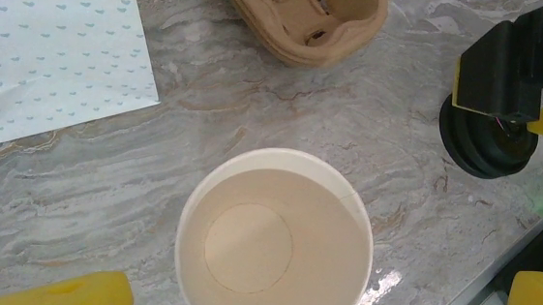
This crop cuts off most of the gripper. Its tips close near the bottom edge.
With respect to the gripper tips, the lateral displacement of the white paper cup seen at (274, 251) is 3.1 cm left.
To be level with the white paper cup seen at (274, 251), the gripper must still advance 14.1 cm.
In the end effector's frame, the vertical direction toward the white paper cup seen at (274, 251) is down.
